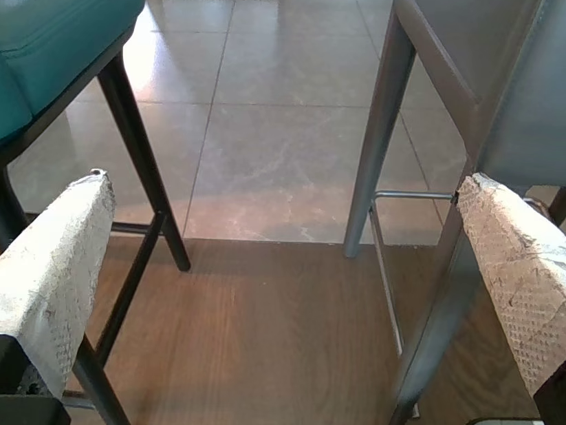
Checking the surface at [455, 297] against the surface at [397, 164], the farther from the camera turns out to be the surface at [397, 164].
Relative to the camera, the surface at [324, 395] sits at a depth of 0.755 m.
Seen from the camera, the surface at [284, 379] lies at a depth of 0.773 m.
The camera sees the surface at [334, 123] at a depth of 1.350 m.
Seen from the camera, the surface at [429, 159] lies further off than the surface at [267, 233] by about 0.213 m.
